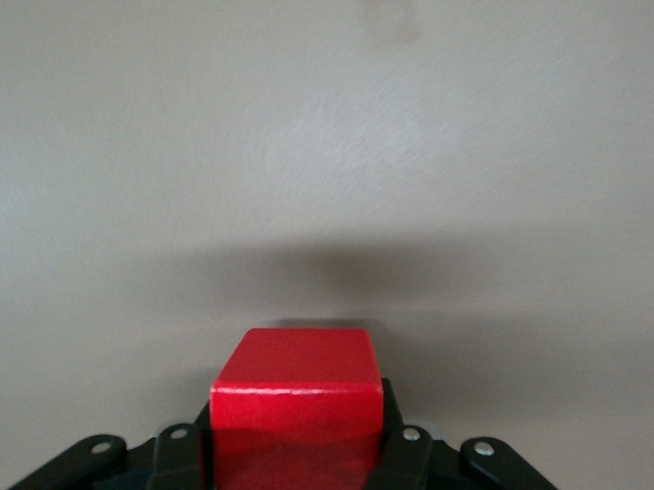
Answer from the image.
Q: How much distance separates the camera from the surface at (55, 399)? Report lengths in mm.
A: Close to 199 mm.
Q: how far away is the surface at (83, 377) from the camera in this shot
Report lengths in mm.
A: Depth: 196 mm.
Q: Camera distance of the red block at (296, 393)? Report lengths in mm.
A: That's 112 mm.
